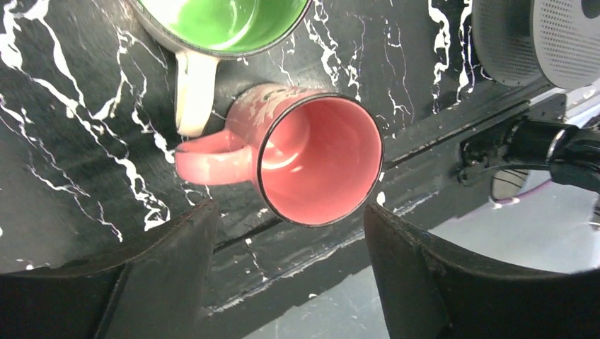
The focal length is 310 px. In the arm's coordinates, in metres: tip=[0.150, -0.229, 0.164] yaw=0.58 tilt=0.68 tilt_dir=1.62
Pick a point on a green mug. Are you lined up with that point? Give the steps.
Green mug: at (211, 31)
Spot straight below the gripper: (269, 187)
Error right in the picture ≈ -0.010 m
Error up in the picture ≈ 0.095 m
Picture right, in the arm's axes = (cos(yaw), sin(yaw)) = (cos(0.58), sin(0.58)) = (0.836, 0.548)
Picture up, in the arm's axes = (-sin(yaw), cos(yaw)) = (-0.548, 0.836)
Move = error right · picture right + error up · picture up = -0.010 · (0.836, 0.548) + 0.095 · (-0.548, 0.836) = (-0.060, 0.074) m
Target = tip + move = (0.150, -0.229) + (-0.060, 0.074) = (0.090, -0.155) m
Distance to move = √((-0.060)² + 0.074²) = 0.095 m
Lined up (within 0.02 m)? 0.095 ≥ 0.02, so no
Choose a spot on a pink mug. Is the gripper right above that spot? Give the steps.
Pink mug: at (298, 143)
Spot straight below the gripper: (269, 187)
Error right in the picture ≈ 0.064 m
Error up in the picture ≈ 0.001 m
Picture right, in the arm's axes = (cos(yaw), sin(yaw)) = (cos(0.58), sin(0.58)) = (0.836, 0.548)
Picture up, in the arm's axes = (-sin(yaw), cos(yaw)) = (-0.548, 0.836)
Move = error right · picture right + error up · picture up = 0.064 · (0.836, 0.548) + 0.001 · (-0.548, 0.836) = (0.053, 0.036) m
Target = tip + move = (0.150, -0.229) + (0.053, 0.036) = (0.203, -0.193) m
Distance to move = √(0.053² + 0.036²) = 0.064 m
Lined up (within 0.02 m)? 0.064 ≥ 0.02, so no
